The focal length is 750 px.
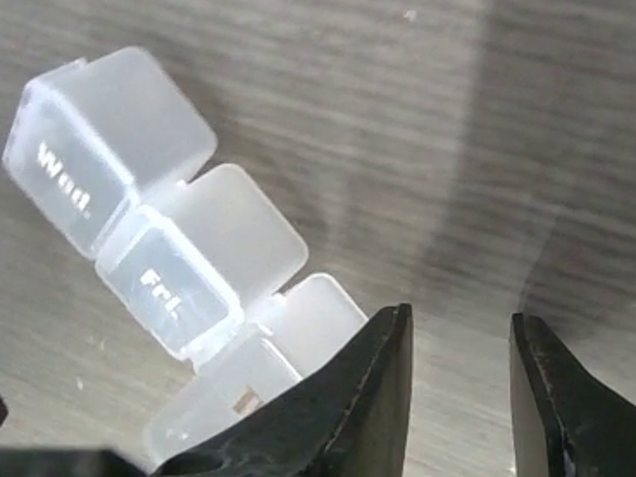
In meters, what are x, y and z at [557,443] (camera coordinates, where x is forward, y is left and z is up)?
(0.080, -0.027, -0.023)

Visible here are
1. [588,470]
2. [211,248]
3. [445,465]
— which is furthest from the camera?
[445,465]

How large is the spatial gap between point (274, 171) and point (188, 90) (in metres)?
0.024

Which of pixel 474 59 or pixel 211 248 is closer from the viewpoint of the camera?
pixel 474 59

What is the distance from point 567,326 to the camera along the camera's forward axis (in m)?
0.141

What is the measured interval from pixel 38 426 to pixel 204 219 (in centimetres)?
14.7

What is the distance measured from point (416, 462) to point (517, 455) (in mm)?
55

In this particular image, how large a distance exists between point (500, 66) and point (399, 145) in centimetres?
2.7

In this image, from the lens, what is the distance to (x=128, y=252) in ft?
0.508

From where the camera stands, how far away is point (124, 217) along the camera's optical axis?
15.2 centimetres

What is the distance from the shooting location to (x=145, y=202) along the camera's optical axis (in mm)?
149

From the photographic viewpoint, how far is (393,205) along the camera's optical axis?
150 mm

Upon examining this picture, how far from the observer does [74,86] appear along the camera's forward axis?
0.147m

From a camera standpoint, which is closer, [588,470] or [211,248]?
[588,470]

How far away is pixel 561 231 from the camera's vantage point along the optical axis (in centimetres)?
13.2

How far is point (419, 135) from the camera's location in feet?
0.456

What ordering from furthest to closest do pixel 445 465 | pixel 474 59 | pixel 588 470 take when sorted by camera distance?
1. pixel 445 465
2. pixel 474 59
3. pixel 588 470

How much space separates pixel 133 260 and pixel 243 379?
32mm

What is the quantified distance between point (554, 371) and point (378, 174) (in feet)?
0.193

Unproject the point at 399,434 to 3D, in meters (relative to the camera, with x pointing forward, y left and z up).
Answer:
(0.135, -0.015, -0.036)

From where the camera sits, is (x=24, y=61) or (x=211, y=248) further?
(x=24, y=61)

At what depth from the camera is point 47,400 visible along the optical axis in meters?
0.254

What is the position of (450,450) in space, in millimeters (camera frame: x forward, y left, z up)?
(173, -31, -50)
